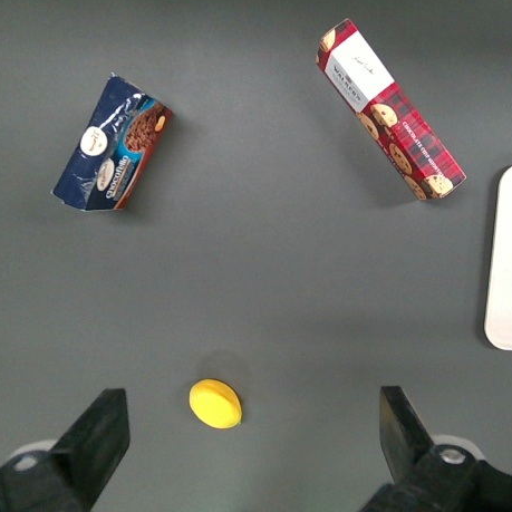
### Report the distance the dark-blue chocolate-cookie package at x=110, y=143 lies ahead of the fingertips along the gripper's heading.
Something like 33.9 centimetres.

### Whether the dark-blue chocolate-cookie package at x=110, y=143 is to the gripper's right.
No.

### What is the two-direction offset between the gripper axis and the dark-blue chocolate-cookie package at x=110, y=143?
Go 17.5 centimetres left and 11.6 centimetres up.

